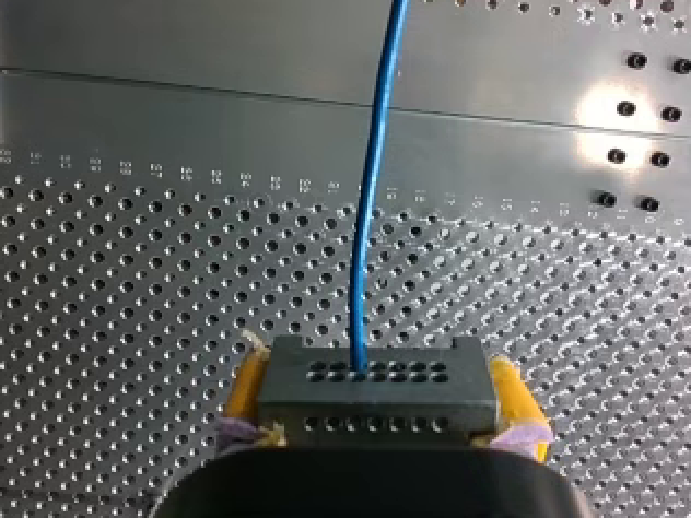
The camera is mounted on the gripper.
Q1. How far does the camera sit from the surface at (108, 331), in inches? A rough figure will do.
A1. 19 in

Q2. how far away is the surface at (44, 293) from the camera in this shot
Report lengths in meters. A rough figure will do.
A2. 0.48 m

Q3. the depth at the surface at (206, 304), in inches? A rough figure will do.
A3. 19 in

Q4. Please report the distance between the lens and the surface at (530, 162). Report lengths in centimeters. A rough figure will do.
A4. 44 cm

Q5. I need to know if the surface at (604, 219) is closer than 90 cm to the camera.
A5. yes

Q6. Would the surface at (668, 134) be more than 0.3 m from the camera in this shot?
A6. yes

